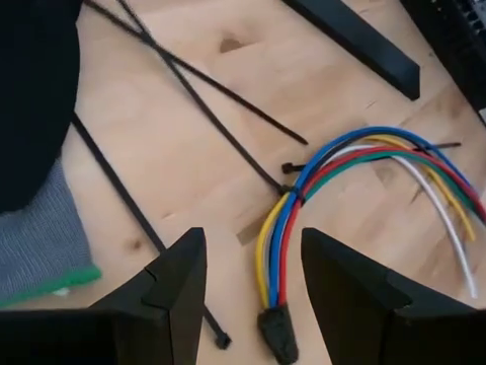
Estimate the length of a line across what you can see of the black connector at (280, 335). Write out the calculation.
Real span ≈ 2.0 cm
Opposite edges: (264, 340), (294, 332)
Apparent span = sqrt((294 - 264)^2 + (340 - 332)^2) = 31 px
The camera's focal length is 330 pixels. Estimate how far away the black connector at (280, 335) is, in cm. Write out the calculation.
Distance = focal length * real span / apparent span = 330 * 2.0 / 31 = 21.3 cm
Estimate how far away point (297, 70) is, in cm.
29.8
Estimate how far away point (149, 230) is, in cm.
19.3
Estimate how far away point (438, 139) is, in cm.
39.4
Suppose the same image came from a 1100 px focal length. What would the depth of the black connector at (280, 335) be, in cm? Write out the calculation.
Distance = focal length * real span / apparent span = 1100 * 2.0 / 31 = 71.0 cm
